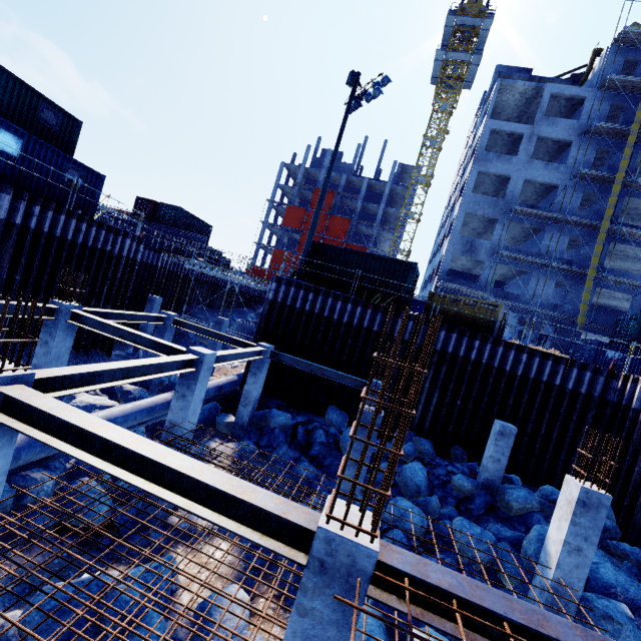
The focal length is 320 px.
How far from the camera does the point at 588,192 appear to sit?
91.5 feet

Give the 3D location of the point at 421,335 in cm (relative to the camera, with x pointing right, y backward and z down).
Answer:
(468, -1491, 68)

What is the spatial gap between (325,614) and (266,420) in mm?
11854

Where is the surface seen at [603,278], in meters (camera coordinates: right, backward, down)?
(22.77, -25.80, -3.35)

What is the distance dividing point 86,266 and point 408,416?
17542mm

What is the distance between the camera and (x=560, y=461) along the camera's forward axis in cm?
1354

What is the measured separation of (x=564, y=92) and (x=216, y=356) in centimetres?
3772

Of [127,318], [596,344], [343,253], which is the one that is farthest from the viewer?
[596,344]

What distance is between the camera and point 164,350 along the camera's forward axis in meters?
9.41

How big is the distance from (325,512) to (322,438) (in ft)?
35.9

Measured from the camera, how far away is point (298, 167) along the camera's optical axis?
59.1 metres

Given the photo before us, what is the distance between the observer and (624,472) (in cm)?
1167

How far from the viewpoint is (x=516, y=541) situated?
381 inches

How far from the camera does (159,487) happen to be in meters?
3.71

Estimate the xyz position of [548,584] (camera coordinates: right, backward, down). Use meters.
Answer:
(5.01, -7.05, 5.80)

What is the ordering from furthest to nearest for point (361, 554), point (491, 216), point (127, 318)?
point (491, 216), point (127, 318), point (361, 554)

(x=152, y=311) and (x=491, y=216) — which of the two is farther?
(x=491, y=216)

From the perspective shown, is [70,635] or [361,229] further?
[361,229]

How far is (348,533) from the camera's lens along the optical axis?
3082 mm

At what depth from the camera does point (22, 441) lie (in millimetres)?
6879

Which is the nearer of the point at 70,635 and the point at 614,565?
the point at 70,635

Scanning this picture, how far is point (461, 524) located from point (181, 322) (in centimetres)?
1335

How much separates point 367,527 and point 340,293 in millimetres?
12962
